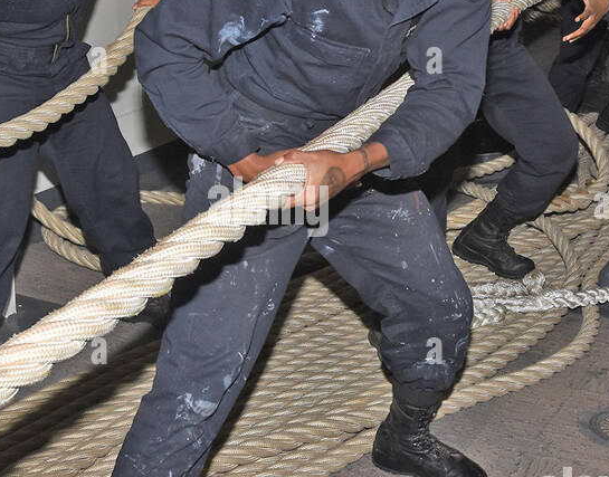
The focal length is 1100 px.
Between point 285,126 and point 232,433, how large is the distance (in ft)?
3.61

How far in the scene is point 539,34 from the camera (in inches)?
333

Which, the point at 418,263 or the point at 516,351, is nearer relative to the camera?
the point at 418,263

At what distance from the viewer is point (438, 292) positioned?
8.56 ft

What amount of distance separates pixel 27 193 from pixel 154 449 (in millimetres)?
1526

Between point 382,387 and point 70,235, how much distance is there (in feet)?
5.35

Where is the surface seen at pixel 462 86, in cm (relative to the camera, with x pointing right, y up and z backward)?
(34, 33, -237)

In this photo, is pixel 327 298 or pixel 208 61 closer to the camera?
pixel 208 61

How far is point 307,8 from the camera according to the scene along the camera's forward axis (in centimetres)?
223

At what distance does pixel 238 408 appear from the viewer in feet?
10.7

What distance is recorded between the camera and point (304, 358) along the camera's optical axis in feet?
11.9

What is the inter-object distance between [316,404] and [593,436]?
808 millimetres

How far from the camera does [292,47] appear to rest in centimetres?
229

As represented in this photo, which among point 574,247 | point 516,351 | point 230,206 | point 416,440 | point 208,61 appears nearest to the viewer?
point 230,206

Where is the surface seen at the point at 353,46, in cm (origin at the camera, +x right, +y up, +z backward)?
(10, 40, -229)

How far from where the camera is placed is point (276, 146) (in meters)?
2.39

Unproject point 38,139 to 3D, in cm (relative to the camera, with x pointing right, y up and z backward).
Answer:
(-85, 32, -350)

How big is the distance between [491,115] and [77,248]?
175 centimetres

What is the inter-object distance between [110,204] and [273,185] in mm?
1900

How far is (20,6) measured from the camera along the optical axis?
3360mm

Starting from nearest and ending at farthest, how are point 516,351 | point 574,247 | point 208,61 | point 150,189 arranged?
point 208,61 → point 516,351 → point 574,247 → point 150,189

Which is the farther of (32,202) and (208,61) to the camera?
(32,202)

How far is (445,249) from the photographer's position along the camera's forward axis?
105 inches
